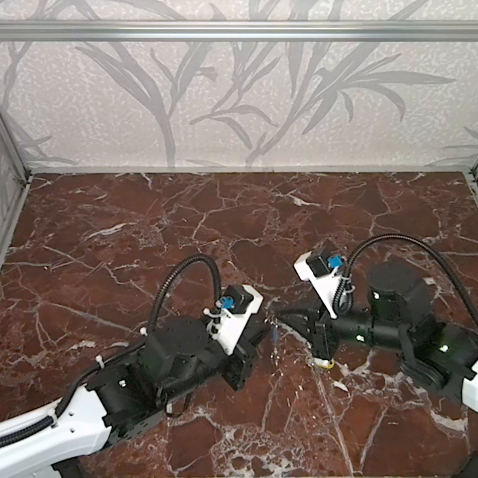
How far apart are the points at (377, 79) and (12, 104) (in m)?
0.840
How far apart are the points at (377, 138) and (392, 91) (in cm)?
14.2
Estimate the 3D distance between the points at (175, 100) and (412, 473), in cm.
87.8
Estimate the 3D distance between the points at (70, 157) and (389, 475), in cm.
99.7
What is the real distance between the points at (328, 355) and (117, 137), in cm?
78.6
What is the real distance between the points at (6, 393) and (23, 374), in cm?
4.1
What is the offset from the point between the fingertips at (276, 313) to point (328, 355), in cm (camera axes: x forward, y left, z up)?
-8.3, -6.3, -4.0
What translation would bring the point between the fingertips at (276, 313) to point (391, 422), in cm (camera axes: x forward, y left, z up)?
10.9, -21.4, -21.5
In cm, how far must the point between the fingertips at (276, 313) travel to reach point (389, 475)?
34.4
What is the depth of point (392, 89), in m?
1.101
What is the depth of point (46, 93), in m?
1.093
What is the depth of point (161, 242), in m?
1.096
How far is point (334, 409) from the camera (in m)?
0.865
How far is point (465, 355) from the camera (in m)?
0.559
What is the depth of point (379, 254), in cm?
107.8
